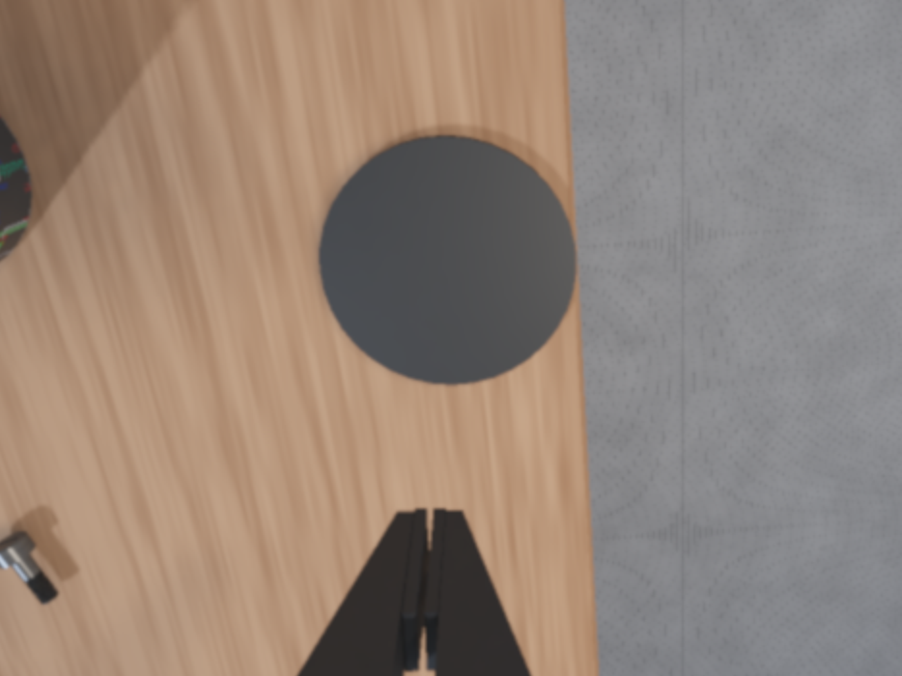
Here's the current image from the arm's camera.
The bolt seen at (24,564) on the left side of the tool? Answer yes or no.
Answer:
yes
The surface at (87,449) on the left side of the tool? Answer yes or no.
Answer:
yes
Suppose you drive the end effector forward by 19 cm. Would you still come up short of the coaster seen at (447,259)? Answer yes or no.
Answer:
no
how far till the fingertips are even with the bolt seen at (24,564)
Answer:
14.5 cm
